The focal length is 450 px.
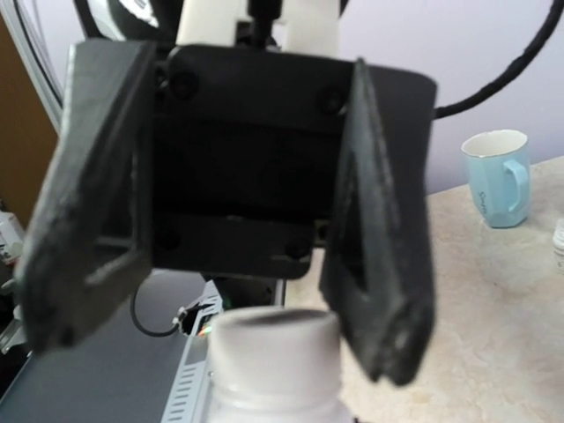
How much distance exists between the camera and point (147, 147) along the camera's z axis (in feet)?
0.35

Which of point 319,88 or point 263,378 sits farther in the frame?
point 319,88

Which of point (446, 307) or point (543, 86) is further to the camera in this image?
point (543, 86)

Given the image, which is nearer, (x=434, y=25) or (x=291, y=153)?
(x=291, y=153)

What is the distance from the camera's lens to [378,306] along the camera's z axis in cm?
7.2

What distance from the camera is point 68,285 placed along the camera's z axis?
0.07m

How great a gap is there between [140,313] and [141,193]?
2.083 ft

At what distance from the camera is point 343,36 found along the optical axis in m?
0.66

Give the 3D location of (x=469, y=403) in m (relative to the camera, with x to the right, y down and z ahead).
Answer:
(0.166, 0.166, 0.354)

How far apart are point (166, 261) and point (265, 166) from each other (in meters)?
0.04

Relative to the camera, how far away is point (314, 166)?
129 mm

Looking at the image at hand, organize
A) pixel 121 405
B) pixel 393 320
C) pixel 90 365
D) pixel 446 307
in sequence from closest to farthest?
pixel 393 320
pixel 446 307
pixel 121 405
pixel 90 365

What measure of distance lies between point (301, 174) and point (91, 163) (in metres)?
0.07

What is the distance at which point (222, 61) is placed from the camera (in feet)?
0.37

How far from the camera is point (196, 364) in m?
0.53

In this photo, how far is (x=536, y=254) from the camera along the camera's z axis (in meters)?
0.49

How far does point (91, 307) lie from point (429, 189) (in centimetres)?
74.3

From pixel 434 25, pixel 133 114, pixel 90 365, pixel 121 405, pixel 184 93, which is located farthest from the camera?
pixel 434 25

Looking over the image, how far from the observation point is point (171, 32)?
0.19m

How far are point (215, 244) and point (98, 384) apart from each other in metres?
0.53

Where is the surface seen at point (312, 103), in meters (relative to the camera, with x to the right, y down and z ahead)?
(0.009, -0.029, 0.118)

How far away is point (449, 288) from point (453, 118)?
0.33 m

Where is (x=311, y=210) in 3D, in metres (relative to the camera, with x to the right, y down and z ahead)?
(0.010, 0.000, 0.134)
